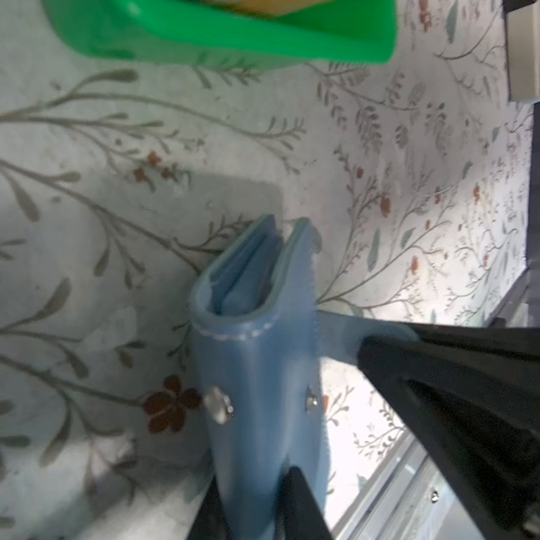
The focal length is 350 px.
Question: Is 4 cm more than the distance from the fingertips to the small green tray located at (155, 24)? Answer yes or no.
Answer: no

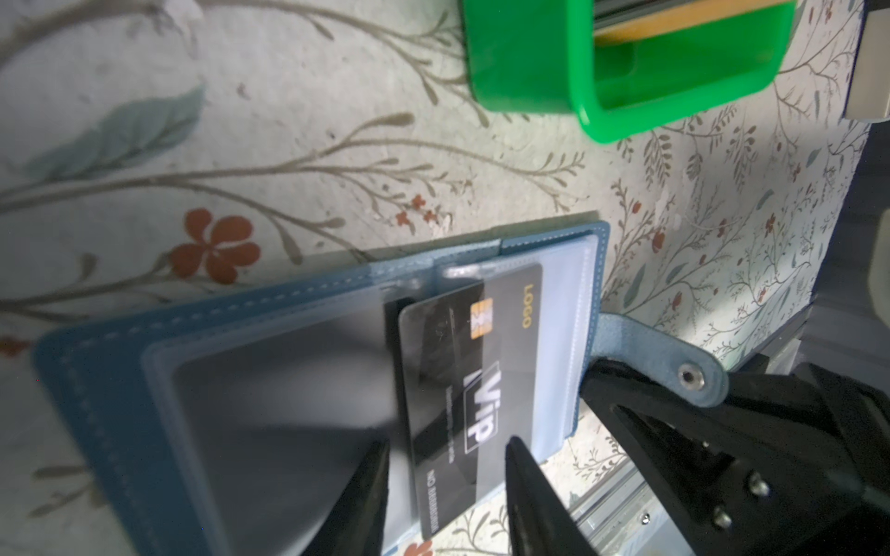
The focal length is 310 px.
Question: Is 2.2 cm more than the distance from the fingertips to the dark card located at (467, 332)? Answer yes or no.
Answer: no

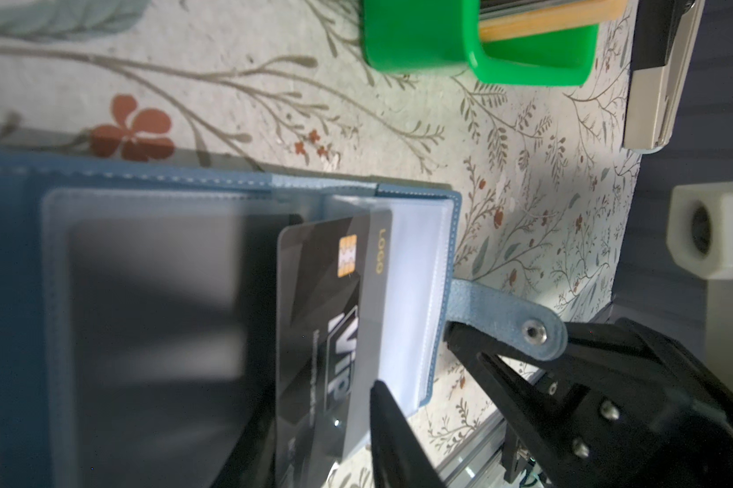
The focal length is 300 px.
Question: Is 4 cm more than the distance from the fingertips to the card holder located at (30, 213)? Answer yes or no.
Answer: no

